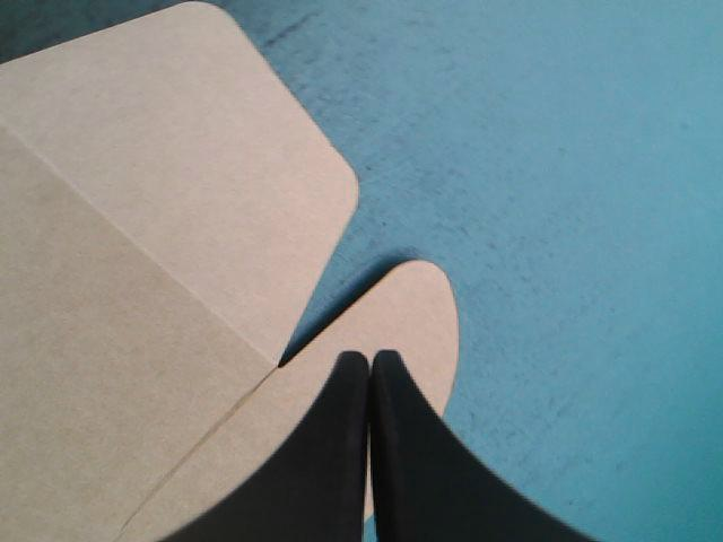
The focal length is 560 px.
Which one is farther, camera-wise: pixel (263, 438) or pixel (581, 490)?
pixel (581, 490)
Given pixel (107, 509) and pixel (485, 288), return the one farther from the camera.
pixel (485, 288)
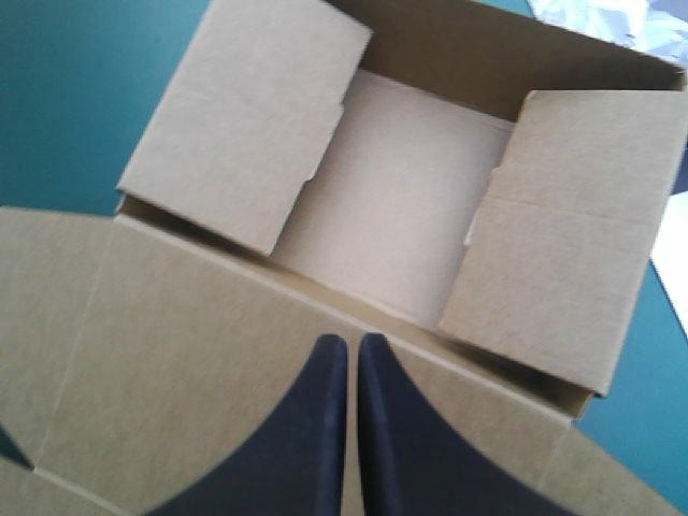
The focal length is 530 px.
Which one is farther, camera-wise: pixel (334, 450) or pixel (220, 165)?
pixel (220, 165)
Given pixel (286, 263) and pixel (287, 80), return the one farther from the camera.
pixel (286, 263)
